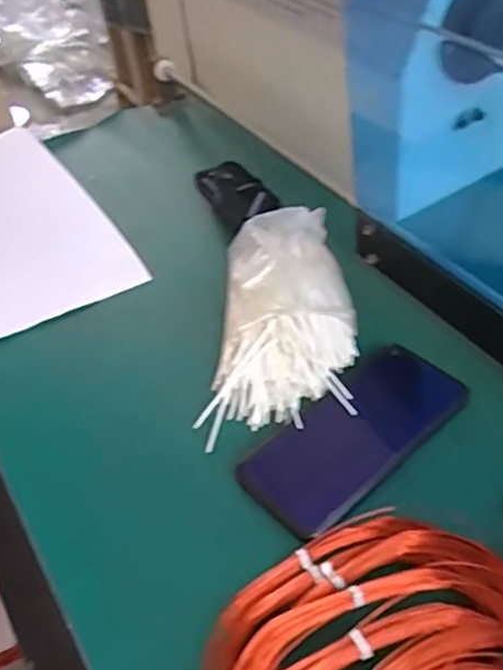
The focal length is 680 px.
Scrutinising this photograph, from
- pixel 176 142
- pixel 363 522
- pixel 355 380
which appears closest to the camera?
pixel 363 522

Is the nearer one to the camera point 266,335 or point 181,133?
point 266,335

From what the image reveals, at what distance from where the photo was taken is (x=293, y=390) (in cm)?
49.9

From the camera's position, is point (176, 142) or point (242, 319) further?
point (176, 142)

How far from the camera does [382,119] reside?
0.581 metres

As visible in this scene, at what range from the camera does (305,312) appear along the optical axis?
0.527m

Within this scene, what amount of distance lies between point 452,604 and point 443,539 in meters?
0.040

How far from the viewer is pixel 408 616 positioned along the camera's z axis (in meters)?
0.355

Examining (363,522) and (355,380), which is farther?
(355,380)

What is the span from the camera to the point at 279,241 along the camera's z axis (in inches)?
22.69

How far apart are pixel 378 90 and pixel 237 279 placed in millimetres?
193

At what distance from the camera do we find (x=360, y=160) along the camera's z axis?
1.995 ft

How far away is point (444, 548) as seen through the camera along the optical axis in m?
0.384

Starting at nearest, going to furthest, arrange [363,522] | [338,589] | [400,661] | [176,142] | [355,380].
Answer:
1. [400,661]
2. [338,589]
3. [363,522]
4. [355,380]
5. [176,142]

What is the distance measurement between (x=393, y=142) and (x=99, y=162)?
1.230 feet

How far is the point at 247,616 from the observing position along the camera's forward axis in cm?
37.8

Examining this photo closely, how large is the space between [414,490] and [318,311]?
16.3 centimetres

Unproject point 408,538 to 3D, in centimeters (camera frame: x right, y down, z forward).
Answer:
(9.2, 12.0, 39.2)

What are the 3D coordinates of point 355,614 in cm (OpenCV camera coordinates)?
(5.6, 15.1, 36.1)

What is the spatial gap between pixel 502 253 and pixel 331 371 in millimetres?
187

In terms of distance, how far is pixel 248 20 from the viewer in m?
0.864

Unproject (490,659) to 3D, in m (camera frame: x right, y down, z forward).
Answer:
(0.121, 0.164, 0.334)

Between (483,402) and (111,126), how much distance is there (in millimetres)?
593
